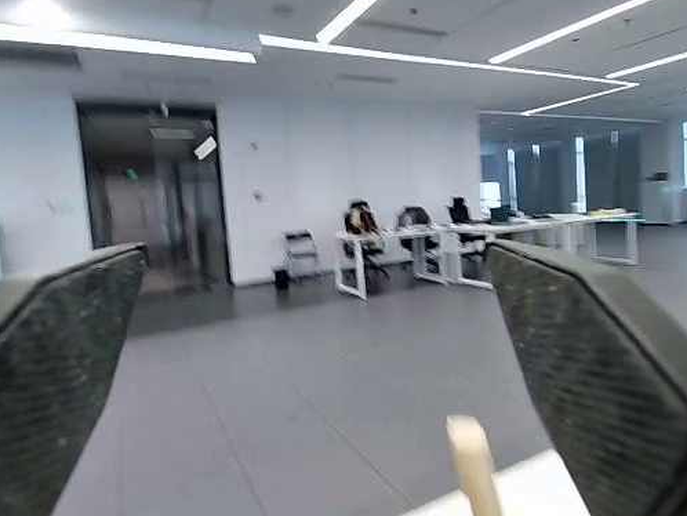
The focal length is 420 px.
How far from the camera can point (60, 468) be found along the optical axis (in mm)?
64

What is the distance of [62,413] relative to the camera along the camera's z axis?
6.6cm

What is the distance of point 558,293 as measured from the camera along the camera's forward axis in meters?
0.07

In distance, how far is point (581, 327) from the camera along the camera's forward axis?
65 mm

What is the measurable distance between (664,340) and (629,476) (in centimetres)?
1.9

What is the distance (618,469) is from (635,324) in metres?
0.02

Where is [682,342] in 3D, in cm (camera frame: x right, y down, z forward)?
(4.6, 1.1, 5.6)

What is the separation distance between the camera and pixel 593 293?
63mm

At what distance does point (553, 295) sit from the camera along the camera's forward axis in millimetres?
71

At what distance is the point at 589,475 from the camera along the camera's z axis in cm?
6.5

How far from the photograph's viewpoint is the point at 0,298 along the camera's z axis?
6.2 cm

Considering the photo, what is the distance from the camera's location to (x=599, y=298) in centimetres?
6.2

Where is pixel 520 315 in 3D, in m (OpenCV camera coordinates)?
(0.035, 0.011, 0.082)

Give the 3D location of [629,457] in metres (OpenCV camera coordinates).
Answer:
(0.038, 0.027, 0.056)
